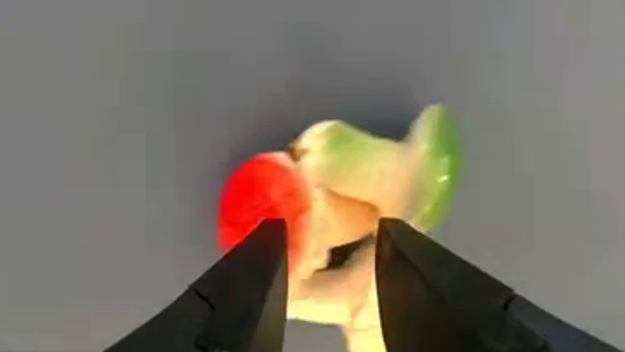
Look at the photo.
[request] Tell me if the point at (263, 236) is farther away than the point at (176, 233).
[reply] no
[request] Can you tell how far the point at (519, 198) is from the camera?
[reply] around 8.3 inches
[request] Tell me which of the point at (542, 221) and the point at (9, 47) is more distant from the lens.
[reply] the point at (542, 221)
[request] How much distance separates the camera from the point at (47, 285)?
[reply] around 6.8 inches
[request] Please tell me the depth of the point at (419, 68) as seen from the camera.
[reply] around 6.7 inches
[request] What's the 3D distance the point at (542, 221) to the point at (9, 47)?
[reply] around 7.5 inches
